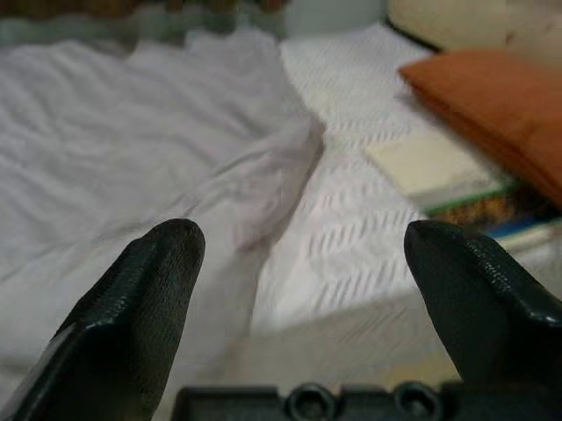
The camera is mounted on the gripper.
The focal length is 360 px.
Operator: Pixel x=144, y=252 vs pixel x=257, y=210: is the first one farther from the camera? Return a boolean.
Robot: False
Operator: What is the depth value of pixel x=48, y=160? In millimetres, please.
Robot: About 597 millimeters from the camera.
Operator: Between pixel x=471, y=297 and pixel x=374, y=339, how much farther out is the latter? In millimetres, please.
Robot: 389 millimeters behind.
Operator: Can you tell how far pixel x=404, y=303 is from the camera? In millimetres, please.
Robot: It's roughly 437 millimeters from the lens.
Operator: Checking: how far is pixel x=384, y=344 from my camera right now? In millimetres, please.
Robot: Close to 473 millimeters.
